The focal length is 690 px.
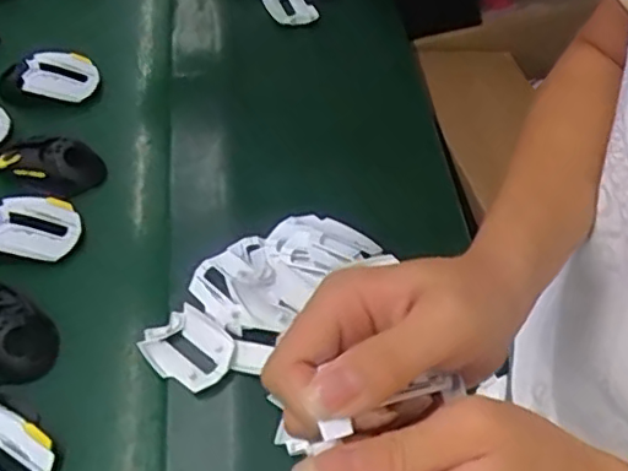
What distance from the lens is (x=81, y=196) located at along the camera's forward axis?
74.6cm

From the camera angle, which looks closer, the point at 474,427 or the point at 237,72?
the point at 474,427

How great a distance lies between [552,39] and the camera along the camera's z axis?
0.988 m

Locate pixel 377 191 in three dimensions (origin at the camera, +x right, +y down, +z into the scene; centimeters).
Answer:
(8.2, -5.6, 88.3)

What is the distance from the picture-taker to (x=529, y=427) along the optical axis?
0.243 metres

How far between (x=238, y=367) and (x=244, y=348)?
0.016 metres

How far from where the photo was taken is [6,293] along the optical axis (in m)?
0.658

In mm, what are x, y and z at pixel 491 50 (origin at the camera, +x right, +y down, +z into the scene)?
(248, -258, 943)

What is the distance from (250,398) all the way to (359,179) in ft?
1.161

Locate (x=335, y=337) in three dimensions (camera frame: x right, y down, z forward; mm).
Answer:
(8, 38, 259)

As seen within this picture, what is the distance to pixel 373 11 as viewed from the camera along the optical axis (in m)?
0.876

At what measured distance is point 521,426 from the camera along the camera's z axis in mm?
242

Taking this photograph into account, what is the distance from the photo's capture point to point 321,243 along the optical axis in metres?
0.647

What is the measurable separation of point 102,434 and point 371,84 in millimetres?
497

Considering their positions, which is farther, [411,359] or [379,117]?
[379,117]

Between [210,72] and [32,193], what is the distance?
0.799ft

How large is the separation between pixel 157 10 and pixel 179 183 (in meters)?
0.324

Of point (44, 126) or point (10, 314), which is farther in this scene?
point (44, 126)

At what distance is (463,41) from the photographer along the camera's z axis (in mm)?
937

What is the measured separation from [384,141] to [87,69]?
14.51 inches

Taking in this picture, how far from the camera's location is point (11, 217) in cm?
69.9

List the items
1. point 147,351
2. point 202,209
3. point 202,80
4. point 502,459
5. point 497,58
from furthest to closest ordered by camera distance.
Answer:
point 497,58 > point 202,80 > point 202,209 > point 147,351 > point 502,459

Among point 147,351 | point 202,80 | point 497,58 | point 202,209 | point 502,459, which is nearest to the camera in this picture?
point 502,459
